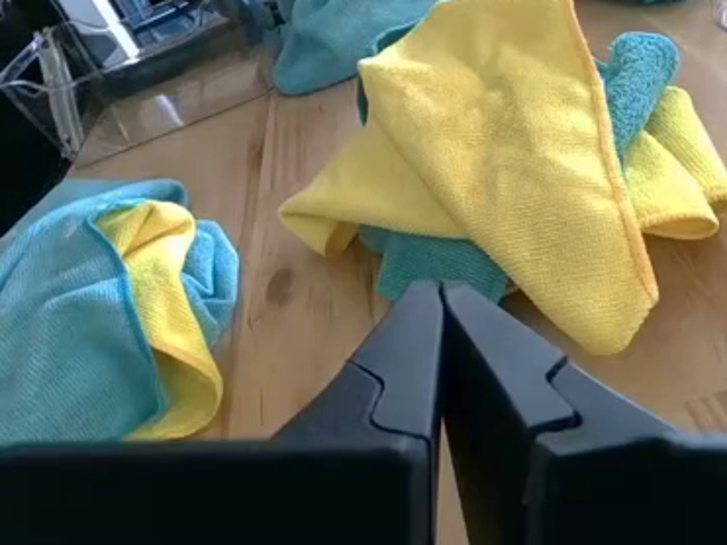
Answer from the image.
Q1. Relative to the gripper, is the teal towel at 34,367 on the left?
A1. Yes.

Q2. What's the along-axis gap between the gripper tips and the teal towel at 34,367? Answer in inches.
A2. Approx. 5.7 in.

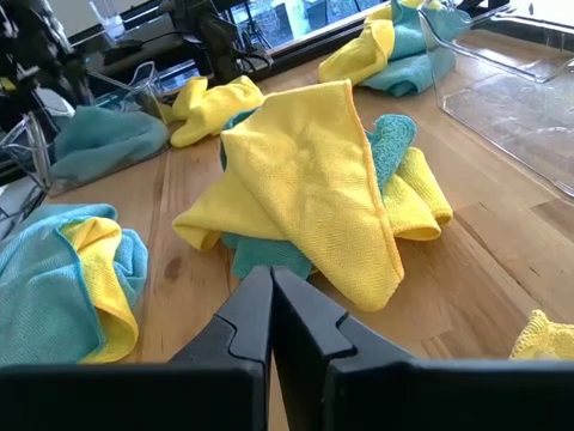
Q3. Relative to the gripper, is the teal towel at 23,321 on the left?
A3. Yes.

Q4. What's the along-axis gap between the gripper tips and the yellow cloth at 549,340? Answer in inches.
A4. Approx. 2.3 in.

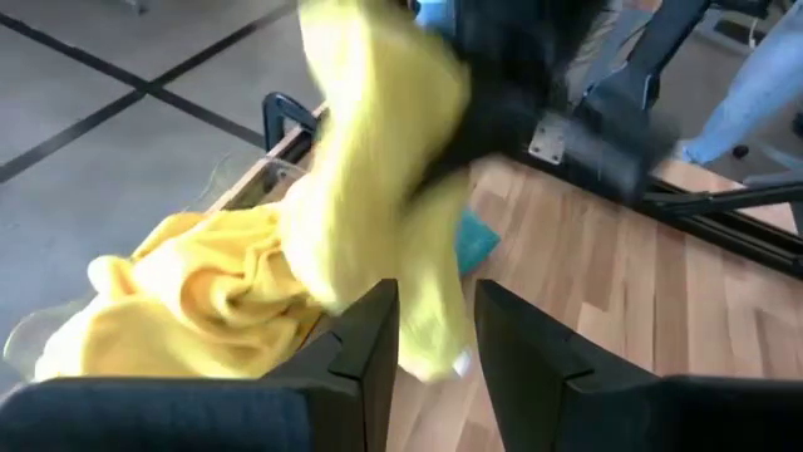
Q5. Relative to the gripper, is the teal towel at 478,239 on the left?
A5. No.

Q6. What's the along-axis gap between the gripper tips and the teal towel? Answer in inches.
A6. Approx. 13.9 in.

